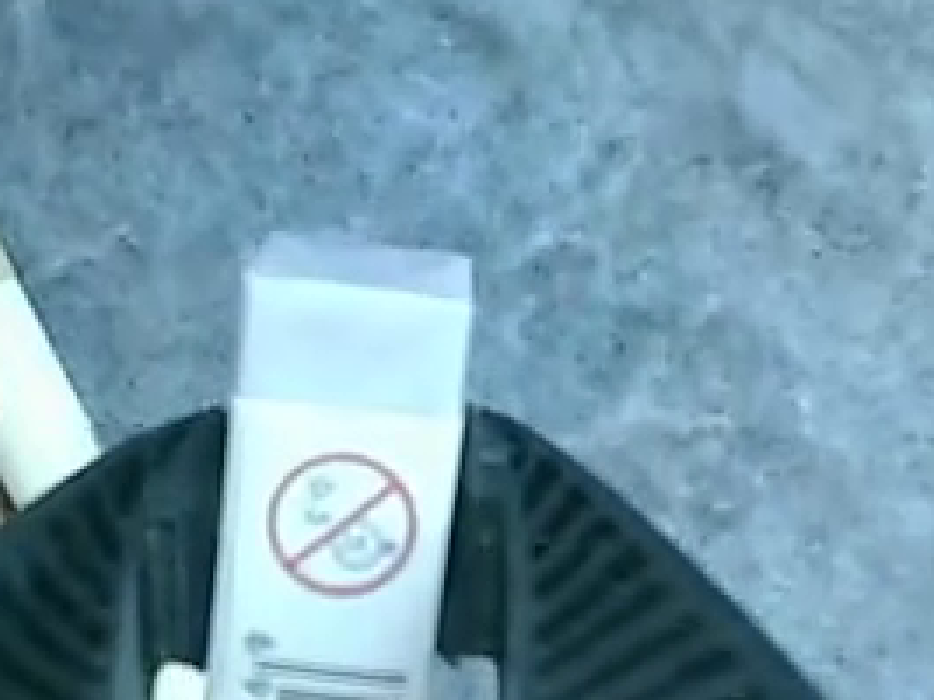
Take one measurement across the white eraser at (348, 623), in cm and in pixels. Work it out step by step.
Real span: about 1.5 cm
Endpoints: (212, 607), (434, 634)
Apparent span = sqrt((434 - 212)^2 + (634 - 607)^2) = 224 px
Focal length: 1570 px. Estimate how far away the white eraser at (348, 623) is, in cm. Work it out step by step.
Depth = focal length * real span / apparent span = 1570 * 1.5 / 224 = 10.5 cm
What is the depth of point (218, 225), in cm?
17.1
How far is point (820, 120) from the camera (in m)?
0.170
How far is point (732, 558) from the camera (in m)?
0.168
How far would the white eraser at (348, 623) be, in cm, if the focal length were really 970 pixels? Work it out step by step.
Depth = focal length * real span / apparent span = 970 * 1.5 / 224 = 6.5 cm
